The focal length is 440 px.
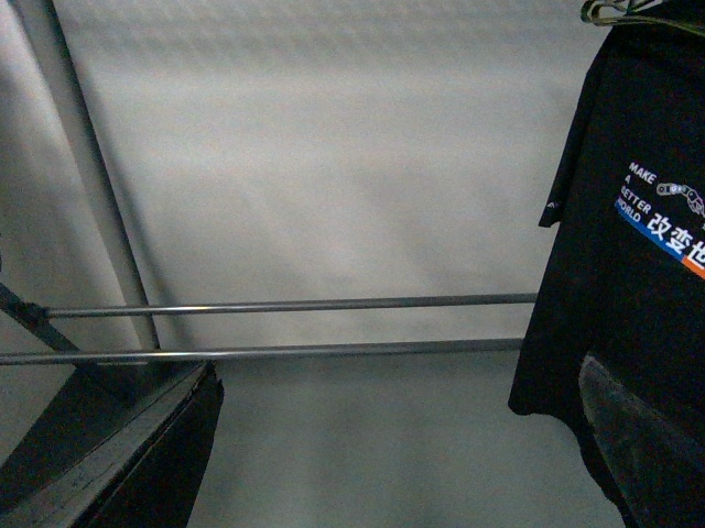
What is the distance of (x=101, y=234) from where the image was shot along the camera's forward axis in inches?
48.35

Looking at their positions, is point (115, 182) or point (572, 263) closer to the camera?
point (572, 263)

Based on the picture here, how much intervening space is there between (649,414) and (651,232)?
2.101 ft

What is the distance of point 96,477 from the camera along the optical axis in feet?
0.21

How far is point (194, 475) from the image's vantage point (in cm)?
8.6

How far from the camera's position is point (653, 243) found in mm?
603

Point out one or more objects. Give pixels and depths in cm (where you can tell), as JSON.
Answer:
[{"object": "black T-shirt", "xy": [627, 274], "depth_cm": 66.2}, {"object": "shiny coat hanger", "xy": [618, 10]}]

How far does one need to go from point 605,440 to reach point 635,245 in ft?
2.16

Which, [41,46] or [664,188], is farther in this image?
[41,46]

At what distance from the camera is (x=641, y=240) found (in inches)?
24.46

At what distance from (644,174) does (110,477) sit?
717mm

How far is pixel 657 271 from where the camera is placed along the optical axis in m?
0.60

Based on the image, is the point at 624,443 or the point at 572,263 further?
the point at 572,263

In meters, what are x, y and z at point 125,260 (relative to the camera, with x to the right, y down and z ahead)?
(-0.696, -0.028, 1.333)

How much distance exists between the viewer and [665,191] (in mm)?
575

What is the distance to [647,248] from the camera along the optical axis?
615mm

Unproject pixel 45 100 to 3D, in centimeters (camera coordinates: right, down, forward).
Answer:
(-72.7, -40.0, 102.8)

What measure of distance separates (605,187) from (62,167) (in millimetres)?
1236
